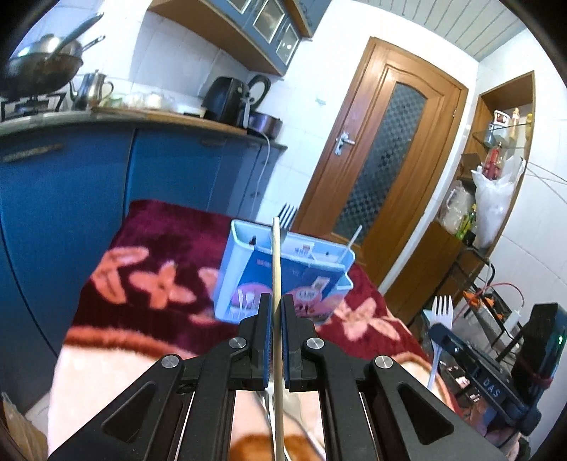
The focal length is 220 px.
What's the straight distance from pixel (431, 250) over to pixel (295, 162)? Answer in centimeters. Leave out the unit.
112.4
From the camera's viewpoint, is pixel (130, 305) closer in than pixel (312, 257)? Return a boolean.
true
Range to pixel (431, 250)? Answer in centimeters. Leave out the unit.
112.7
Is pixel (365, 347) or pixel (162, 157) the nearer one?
pixel (365, 347)
